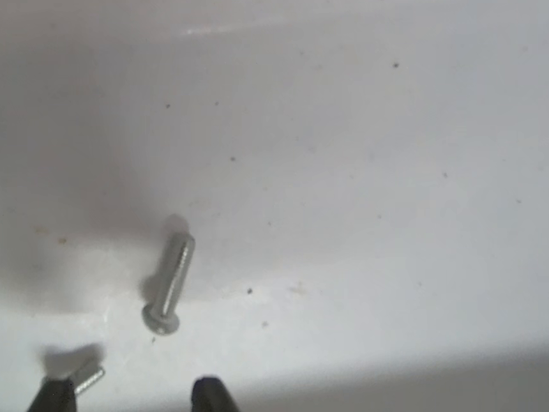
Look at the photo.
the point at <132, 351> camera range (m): 0.106
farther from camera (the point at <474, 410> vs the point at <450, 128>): point at <474, 410>
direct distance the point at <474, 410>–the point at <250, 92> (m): 0.110
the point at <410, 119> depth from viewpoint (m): 0.105
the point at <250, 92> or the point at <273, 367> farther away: point at <273, 367>
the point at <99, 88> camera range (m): 0.079
